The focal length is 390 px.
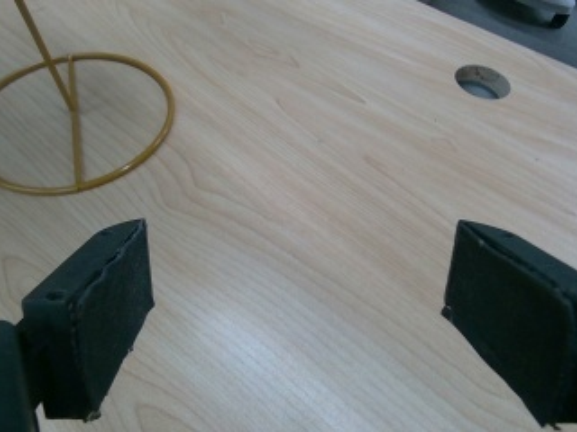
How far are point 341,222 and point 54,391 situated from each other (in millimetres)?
217

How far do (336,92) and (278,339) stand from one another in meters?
0.219

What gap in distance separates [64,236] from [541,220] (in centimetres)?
32.2

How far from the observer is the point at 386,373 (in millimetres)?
215

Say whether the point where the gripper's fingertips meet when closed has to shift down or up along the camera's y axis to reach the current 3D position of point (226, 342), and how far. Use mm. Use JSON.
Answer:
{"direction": "down", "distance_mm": 64}

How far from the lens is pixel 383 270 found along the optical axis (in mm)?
249

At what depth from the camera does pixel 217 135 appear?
0.989 feet

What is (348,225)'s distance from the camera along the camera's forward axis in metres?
0.266

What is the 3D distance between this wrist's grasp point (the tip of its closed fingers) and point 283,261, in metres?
0.135

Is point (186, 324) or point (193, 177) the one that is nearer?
point (186, 324)

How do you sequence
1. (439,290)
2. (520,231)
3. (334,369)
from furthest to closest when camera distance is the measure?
1. (520,231)
2. (439,290)
3. (334,369)

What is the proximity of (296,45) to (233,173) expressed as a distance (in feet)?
0.559

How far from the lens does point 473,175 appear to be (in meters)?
0.301

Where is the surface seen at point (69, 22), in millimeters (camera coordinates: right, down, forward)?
(-216, -191, 371)

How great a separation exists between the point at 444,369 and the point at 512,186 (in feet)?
0.509

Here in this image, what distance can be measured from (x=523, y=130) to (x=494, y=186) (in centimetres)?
7.5

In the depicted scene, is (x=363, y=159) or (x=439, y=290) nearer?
(x=439, y=290)

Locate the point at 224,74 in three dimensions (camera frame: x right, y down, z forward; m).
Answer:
(-0.057, -0.126, 0.344)

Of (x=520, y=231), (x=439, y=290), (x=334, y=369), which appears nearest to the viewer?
(x=334, y=369)

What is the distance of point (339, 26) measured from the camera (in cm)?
40.2

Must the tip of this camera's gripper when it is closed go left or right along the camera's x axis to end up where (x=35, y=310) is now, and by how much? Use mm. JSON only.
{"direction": "left", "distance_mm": 43}

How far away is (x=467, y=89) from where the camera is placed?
0.362m

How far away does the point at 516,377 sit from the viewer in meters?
0.078

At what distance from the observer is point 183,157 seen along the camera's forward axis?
0.286 m

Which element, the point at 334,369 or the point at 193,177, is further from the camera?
the point at 193,177

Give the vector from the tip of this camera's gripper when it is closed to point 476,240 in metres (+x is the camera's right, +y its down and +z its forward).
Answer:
(0.039, -0.001, -0.025)

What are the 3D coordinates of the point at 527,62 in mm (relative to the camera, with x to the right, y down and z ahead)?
(230, -149, 392)
